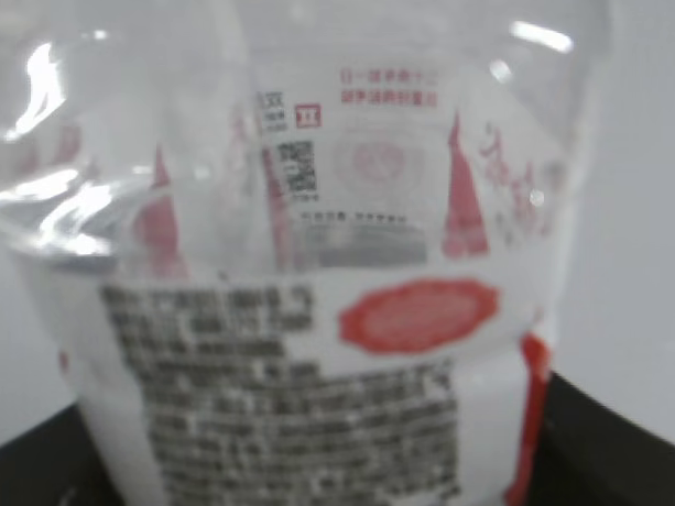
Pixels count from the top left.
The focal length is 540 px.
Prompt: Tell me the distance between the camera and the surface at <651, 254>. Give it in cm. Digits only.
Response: 31.2

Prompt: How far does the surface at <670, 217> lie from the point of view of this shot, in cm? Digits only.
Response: 31.2

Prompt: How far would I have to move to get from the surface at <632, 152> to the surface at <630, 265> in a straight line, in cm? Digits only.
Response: 6.7

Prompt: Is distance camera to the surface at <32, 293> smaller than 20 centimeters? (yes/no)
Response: No

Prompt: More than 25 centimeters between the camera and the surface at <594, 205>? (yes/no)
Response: Yes

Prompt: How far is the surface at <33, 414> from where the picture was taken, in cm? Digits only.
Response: 32.6

